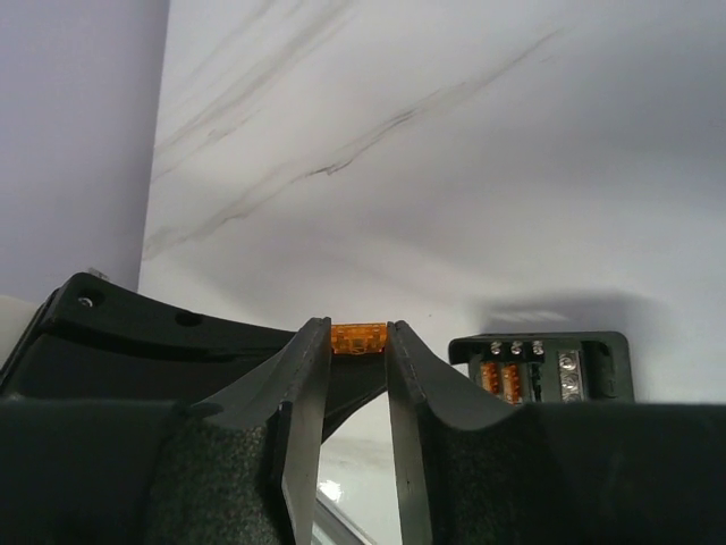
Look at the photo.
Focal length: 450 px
What is the true 3D distance from the surface at x=209, y=291 to the small orange fuse seen at x=359, y=338?

0.416 m

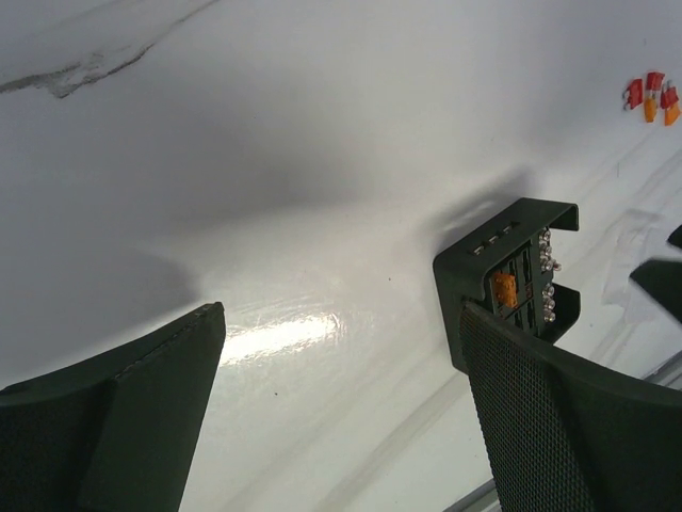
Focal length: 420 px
What is the true 3D distance from the fuse box seen at x=508, y=275 to the surface at x=453, y=97?

0.096 m

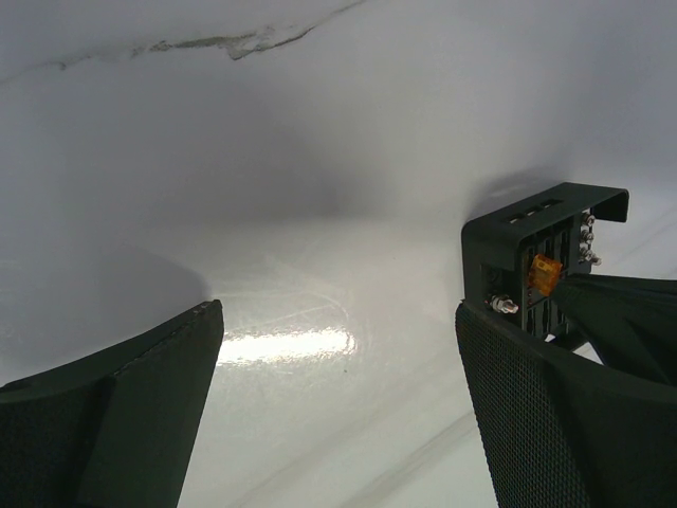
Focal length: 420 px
What is the true 3D distance from the surface at x=524, y=57 to the fuse box seen at x=518, y=235?

0.088 m

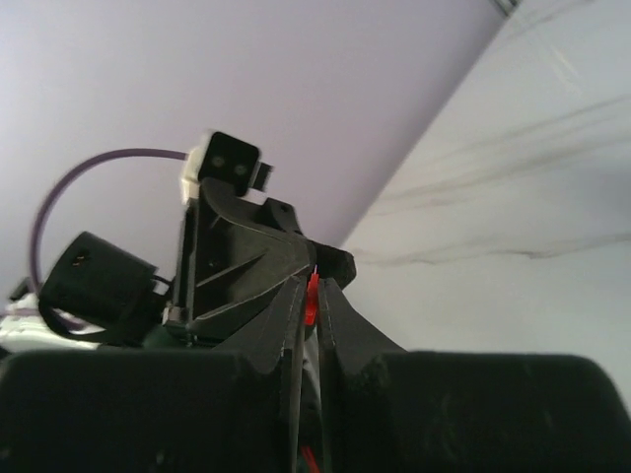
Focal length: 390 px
What is the true 3D distance from the surface at x=597, y=354 to the surface at x=480, y=110?

0.437 m

